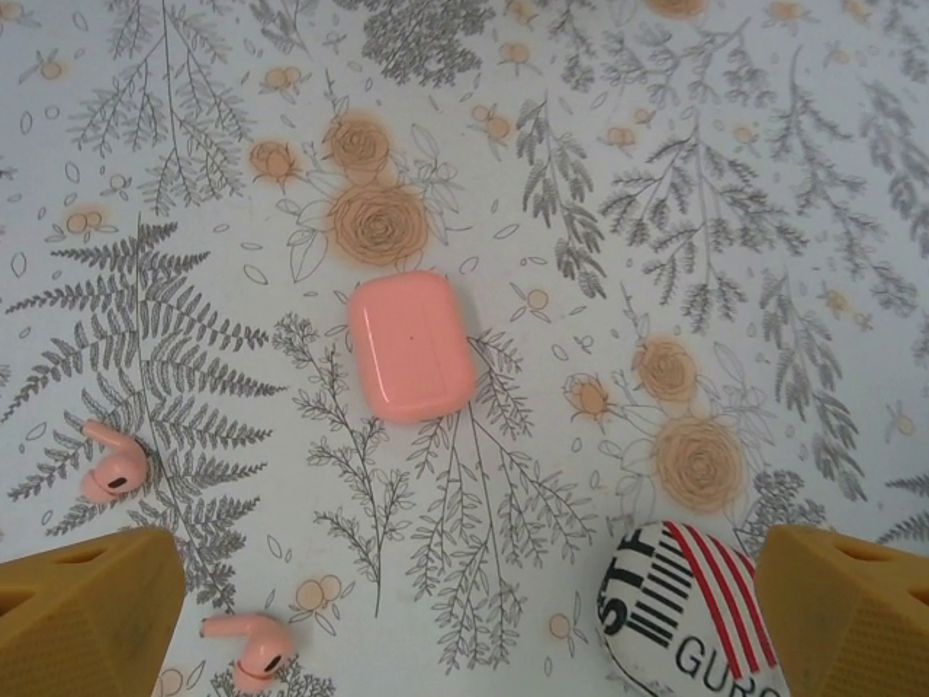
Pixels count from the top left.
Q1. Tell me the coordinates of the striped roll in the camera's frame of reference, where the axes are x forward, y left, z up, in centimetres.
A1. (19.5, -7.9, -9.1)

